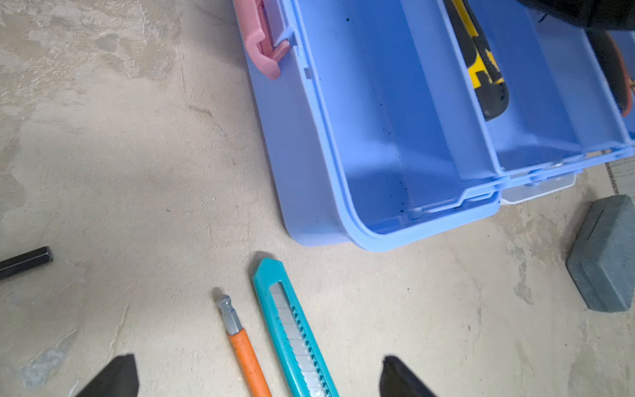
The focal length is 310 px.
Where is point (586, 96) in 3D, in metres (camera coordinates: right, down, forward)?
(0.172, -0.062, 0.243)

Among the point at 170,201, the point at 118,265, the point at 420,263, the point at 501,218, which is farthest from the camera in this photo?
the point at 501,218

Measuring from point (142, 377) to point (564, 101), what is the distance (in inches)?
12.50

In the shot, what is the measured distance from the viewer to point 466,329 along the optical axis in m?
0.31

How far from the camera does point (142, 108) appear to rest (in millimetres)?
183

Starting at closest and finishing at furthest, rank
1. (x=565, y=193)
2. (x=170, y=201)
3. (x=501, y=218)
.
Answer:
1. (x=170, y=201)
2. (x=501, y=218)
3. (x=565, y=193)

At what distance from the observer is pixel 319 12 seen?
11.56 inches

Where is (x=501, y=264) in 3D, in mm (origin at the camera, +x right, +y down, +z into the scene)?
(185, 64, 368)

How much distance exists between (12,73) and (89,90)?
0.128 ft

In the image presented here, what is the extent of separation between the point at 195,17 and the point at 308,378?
0.822 feet

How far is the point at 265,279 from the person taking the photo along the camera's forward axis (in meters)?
0.20

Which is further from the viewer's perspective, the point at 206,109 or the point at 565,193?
the point at 565,193

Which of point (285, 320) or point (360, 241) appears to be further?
point (285, 320)

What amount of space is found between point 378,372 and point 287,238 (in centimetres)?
11.7

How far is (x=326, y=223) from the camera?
178 millimetres

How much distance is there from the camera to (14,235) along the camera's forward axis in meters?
0.13

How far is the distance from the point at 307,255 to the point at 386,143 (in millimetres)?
133

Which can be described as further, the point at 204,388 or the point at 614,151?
the point at 614,151

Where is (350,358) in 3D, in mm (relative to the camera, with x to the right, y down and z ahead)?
(21, 108, 233)

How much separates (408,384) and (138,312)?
14.3 centimetres

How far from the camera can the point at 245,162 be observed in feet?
0.71

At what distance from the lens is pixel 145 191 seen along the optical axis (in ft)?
0.57

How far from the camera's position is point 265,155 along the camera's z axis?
22.9cm
